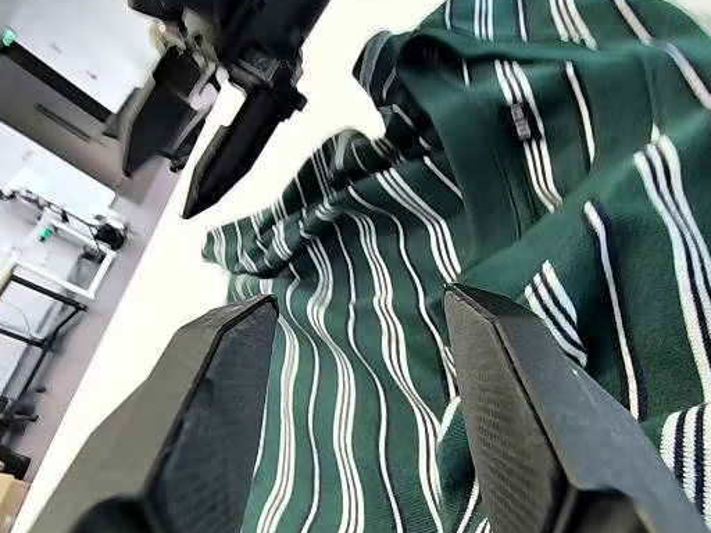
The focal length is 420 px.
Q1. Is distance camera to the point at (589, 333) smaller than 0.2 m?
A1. yep

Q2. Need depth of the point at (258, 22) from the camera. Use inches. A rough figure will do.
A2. 8 in

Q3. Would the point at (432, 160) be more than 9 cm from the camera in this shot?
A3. yep

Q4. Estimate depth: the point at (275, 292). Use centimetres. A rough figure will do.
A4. 29 cm

